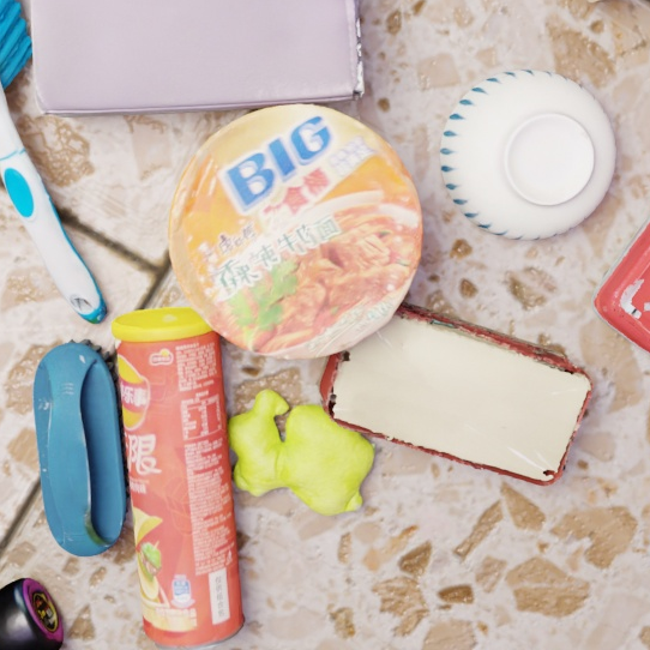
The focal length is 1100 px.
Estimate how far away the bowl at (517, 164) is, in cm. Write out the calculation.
Opposite edges: (439, 154), (617, 154)
True size parallel to the image plane ≈ 11.7 cm
Apparent size = 617 - 439 = 178 px
Distance = focal length * true size / apparent size = 1100 * 11.7 / 178 = 72.3 cm
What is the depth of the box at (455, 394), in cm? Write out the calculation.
Opposite edges: (329, 358), (574, 436)
True size parallel to the image plane ≈ 17.1 cm
Apparent size = sqrt((574 - 329)^2 + (436 - 358)^2) = 257 px
Distance = focal length * true size / apparent size = 1100 * 17.1 / 257 = 73.2 cm
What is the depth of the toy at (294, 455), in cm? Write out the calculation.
Opposite edges: (228, 426), (372, 467)
True size parallel to the image plane ≈ 10.2 cm
Apparent size = sqrt((372 - 228)^2 + (467 - 426)^2) = 150 px
Distance = focal length * true size / apparent size = 1100 * 10.2 / 150 = 74.8 cm
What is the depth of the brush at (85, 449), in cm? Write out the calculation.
Opposite edges: (69, 342), (91, 556)
True size parallel to the image plane ≈ 14.1 cm
Apparent size = sqrt((91 - 69)^2 + (556 - 342)^2) = 215 px
Distance = focal length * true size / apparent size = 1100 * 14.1 / 215 = 72.1 cm
